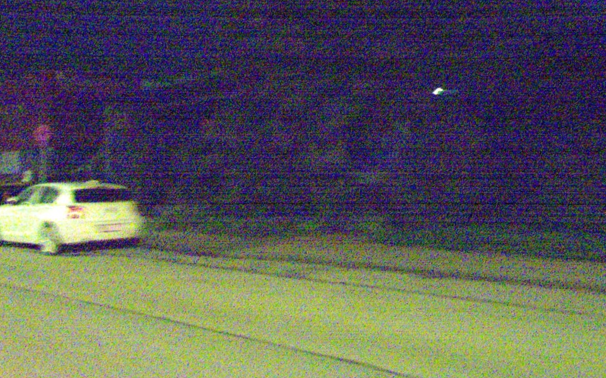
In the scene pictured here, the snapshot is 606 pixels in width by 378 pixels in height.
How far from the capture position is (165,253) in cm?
1275

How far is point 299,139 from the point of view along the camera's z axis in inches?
477

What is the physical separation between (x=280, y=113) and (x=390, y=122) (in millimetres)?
2612

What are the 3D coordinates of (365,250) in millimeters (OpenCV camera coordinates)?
(1193, 1123, 11050)

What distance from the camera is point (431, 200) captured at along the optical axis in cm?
1097

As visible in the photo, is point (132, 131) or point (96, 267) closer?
point (96, 267)

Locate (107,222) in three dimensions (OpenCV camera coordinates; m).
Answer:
(-3.86, 0.64, 12.19)

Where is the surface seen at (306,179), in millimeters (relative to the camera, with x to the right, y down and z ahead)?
(120, -233, 14252)

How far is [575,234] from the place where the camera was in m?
8.95

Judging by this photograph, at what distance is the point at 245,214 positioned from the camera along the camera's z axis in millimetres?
16326

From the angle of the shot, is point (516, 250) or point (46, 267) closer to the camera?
point (516, 250)

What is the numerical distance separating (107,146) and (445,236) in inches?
872

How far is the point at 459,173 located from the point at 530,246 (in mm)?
2096

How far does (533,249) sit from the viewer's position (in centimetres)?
916

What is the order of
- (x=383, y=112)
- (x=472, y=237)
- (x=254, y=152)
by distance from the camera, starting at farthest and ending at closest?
(x=254, y=152) > (x=383, y=112) > (x=472, y=237)

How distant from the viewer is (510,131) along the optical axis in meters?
16.0

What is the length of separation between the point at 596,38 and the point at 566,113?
515 centimetres

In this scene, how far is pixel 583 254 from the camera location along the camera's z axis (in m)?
8.63

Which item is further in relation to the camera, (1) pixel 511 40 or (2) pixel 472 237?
(1) pixel 511 40

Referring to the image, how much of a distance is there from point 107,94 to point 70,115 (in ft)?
8.23

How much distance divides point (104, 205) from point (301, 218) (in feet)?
15.1

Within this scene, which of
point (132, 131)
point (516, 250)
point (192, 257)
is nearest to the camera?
point (516, 250)

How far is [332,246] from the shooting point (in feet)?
39.0
